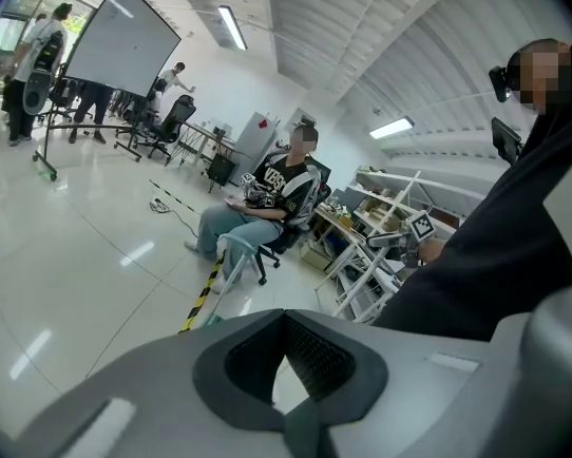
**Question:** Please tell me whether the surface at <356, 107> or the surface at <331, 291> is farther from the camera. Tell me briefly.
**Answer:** I'd go with the surface at <356, 107>.

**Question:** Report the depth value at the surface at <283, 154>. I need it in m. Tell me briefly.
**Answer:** The depth is 1.19 m.

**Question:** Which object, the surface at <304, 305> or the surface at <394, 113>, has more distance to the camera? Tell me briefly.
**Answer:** The surface at <394, 113>, by depth.

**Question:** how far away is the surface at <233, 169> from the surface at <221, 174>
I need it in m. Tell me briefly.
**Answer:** Just about 0.26 m.

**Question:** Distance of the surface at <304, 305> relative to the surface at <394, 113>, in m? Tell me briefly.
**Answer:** I'd say 3.43 m.

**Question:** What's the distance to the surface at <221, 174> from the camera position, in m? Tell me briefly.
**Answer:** Around 2.68 m.

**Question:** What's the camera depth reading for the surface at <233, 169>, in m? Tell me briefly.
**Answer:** The camera is 2.80 m from the surface at <233, 169>.

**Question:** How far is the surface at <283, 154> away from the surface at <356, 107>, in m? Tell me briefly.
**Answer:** About 3.16 m.

